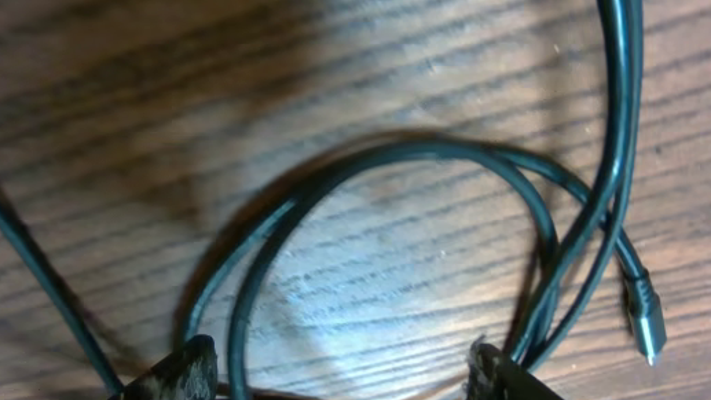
please estimate depth for the point at x=476, y=312
Reply in plain English.

About 13.9 centimetres.

I need to know: is the point at x=85, y=259 over 6.1 centimetres from the camera?

Yes.

Which object has the greater depth, the point at x=451, y=358 or the point at x=312, y=213? Reply in plain English.

The point at x=451, y=358 is further.

From this vantage point, how far off is the point at x=692, y=76? Reply in plain English.

Depth: 11.7 centimetres.

